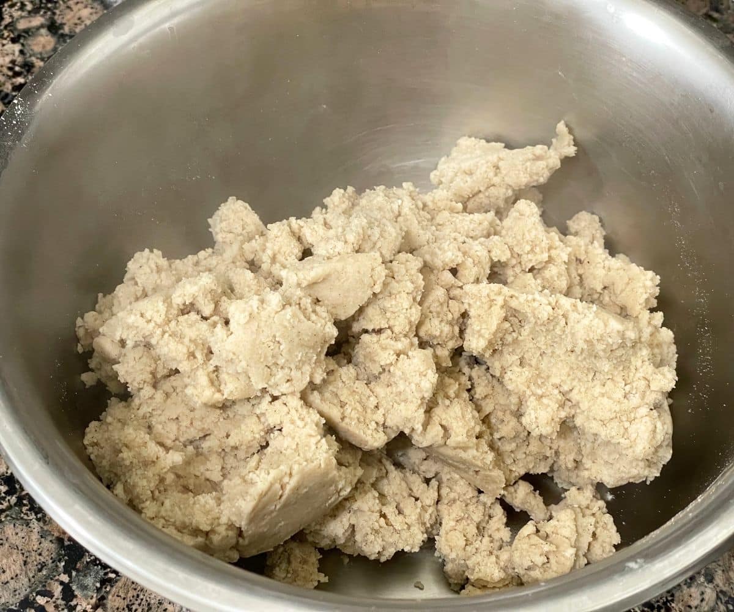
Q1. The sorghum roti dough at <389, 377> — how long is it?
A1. 6.4 in.

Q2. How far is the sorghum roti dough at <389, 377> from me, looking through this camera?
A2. 11.0 in.

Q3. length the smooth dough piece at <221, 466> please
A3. 2.7 in.

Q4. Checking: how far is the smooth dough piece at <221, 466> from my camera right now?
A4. 10.7 in.

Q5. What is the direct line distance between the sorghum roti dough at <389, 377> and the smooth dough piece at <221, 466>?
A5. 2.0 in.

